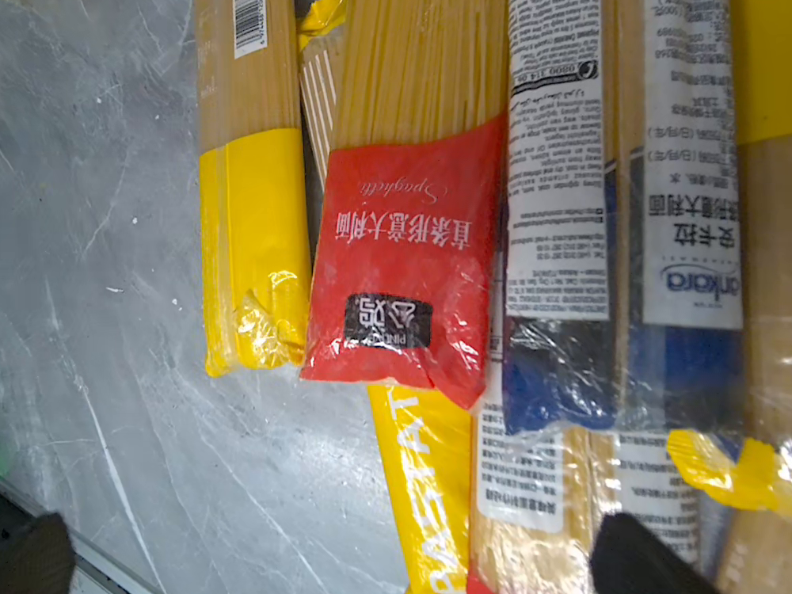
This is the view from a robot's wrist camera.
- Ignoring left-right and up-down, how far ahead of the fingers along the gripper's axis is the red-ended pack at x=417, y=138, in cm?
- 16.9 cm
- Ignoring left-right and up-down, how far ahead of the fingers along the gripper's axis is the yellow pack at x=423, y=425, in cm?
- 12.3 cm
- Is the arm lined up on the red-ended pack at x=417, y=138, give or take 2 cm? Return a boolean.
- False
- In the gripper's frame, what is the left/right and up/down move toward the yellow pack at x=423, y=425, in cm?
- Right by 4.6 cm / down by 9.9 cm
